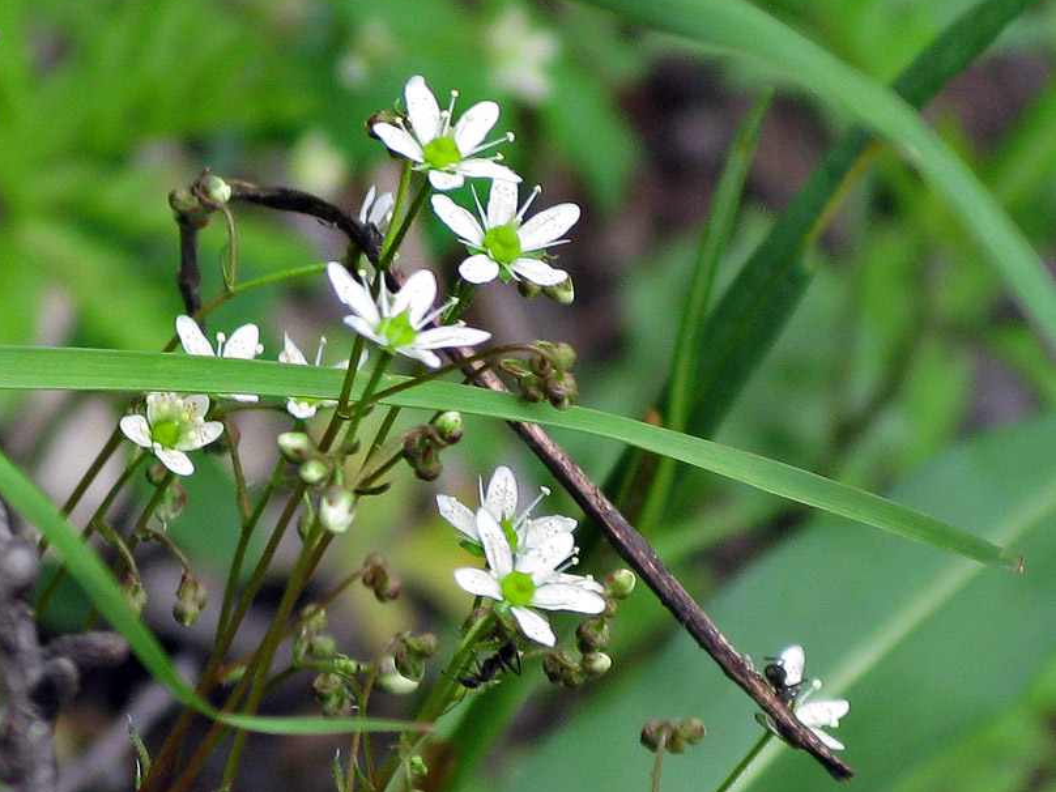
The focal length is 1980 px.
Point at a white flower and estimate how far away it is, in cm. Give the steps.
Position in the image: (401, 315)
Opposite edges: (330, 281), (476, 345)
Apparent size = √((476 − 330)² + (345 − 281)²) = 159 px
True size ≈ 1.1 cm
Distance from the camera = focal length × true size ÷ apparent size = 1980 × 1.1 ÷ 159 = 13.7 cm
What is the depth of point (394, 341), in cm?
13.1
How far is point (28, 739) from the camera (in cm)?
11.8
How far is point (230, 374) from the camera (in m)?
0.14
